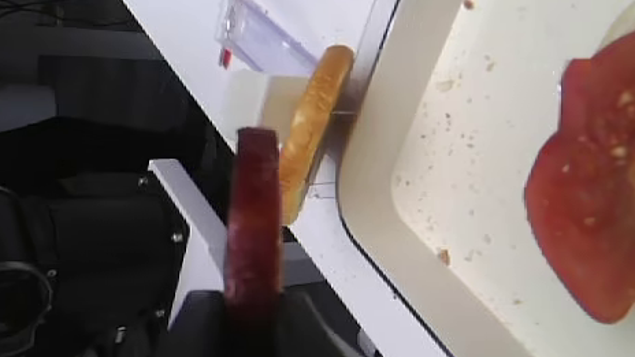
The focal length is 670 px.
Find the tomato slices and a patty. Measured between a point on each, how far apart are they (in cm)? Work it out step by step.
Tomato slices: at (609, 196), depth ≈ 18.6 cm
Patty: at (256, 249), depth ≈ 11.0 cm
Gap across the image ≈ 9.8 cm
Depth gap = 18.6 − 11.0 = 7.6 cm
Total distance = √(gap across the image² + depth gap²) = √(9.8² + 7.6²) = 12.4 cm
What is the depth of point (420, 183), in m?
0.292
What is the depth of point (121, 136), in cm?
206.9
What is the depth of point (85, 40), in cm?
171.0
